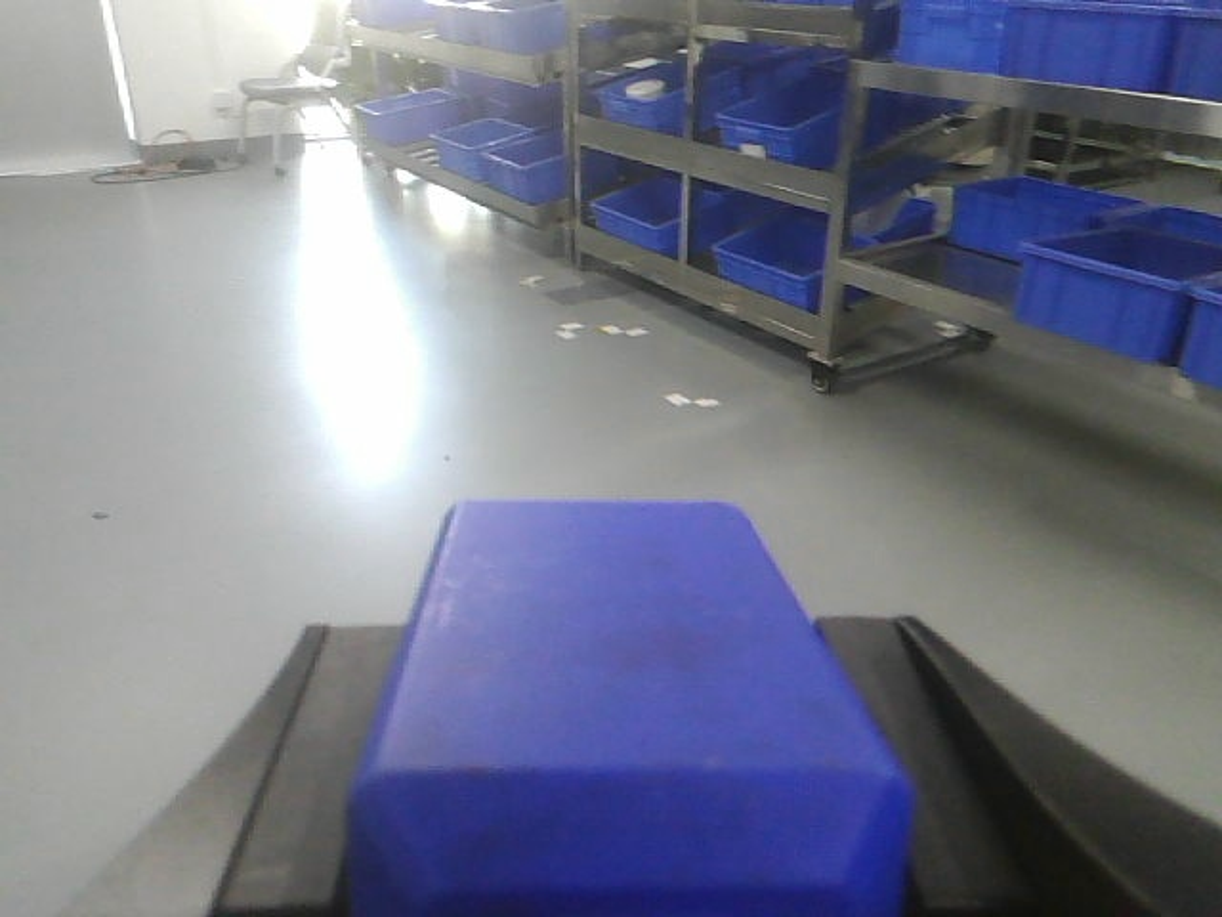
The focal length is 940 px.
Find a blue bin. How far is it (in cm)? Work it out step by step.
Location: (1110, 287)
Opposite edges: (1023, 268), (1189, 305)
Apparent span = √((1189 − 1023)² + (305 − 268)²) = 170 px
True span ≈ 31.4 cm
Distance = focal length × true span ÷ apparent span = 940 × 31.4 ÷ 170 = 173.6 cm
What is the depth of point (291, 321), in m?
3.02
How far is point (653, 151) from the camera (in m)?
2.99
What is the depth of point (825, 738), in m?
0.08
